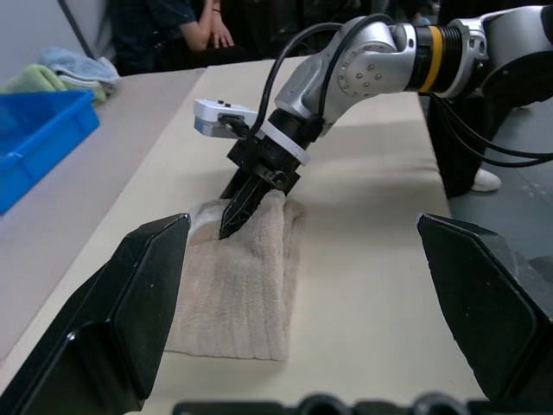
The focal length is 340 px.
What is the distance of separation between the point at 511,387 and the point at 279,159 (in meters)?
0.252

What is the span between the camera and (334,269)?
294mm

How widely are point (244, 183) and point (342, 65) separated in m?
0.137

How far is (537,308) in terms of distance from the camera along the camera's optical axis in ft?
0.192

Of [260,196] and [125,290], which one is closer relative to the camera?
[125,290]

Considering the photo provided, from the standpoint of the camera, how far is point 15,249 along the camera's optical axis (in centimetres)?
39.5

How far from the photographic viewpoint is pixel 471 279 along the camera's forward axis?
76mm

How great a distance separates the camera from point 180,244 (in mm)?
96

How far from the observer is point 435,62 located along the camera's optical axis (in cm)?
28.4

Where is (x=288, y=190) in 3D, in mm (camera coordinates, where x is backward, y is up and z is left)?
(-317, 17, -11)

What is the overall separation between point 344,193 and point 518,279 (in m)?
0.298

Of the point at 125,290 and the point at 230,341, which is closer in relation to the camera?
the point at 125,290

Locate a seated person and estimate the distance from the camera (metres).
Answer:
(186, 27), 1.166 metres

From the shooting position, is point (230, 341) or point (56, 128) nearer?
point (230, 341)

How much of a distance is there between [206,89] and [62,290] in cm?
43.0

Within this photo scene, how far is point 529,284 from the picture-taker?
63 mm

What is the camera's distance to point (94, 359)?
0.060 metres

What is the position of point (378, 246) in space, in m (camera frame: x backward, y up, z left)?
(-0.303, -0.034, -0.092)
